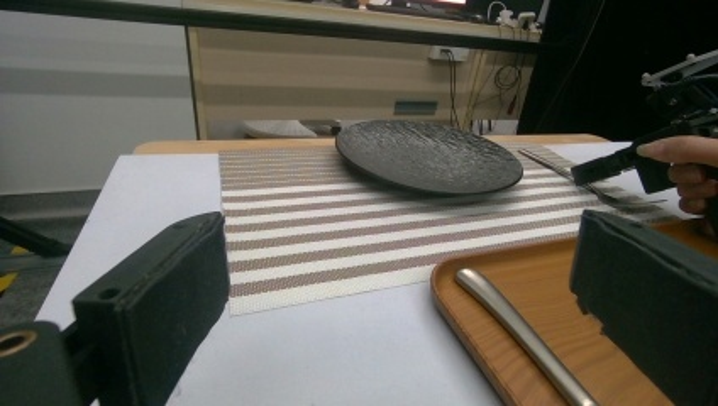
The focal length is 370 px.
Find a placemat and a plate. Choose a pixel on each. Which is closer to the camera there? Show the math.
Placemat: at (336, 234), depth ≈ 28.8 cm
Plate: at (427, 156), depth ≈ 43.5 cm
Compare the depths: 28.8 < 43.5
Closer to the camera: placemat
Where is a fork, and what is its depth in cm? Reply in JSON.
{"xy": [612, 200], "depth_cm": 40.4}
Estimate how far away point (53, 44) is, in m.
1.052
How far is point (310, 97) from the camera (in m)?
1.457
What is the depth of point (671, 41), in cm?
124.9
